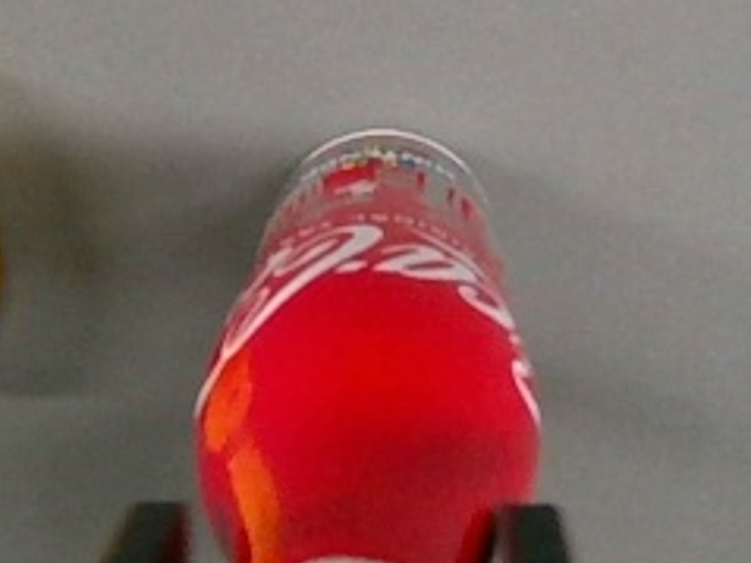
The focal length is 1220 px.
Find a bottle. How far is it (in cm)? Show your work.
Location: (366, 416)
Edge pixels: (212, 518), (491, 518)
Span in pixels = 491 - 212 = 279 px
Actual span ≈ 3.3 cm
Distance = focal length · actual span / span in pixels = 1220 · 3.3 / 279 = 14.4 cm
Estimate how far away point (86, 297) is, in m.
0.276
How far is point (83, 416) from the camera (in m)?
0.282
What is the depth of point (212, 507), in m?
0.151
